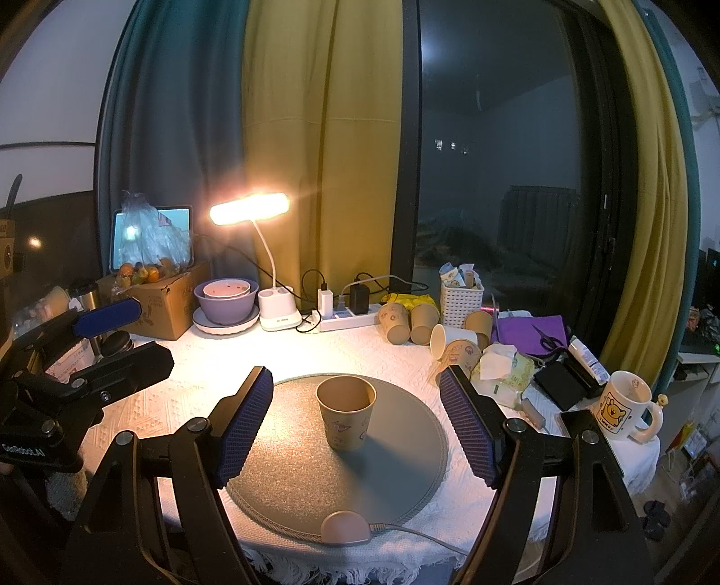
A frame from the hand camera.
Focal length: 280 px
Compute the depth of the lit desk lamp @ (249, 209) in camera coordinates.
Maybe 477 mm.
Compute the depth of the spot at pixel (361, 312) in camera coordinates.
Maybe 686 mm.
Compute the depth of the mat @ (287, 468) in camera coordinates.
Maybe 288 mm.
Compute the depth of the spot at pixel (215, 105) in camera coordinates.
Maybe 496 mm.
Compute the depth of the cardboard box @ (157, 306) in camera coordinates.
Maybe 493 mm.
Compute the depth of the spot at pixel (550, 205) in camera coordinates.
Maybe 799 mm.
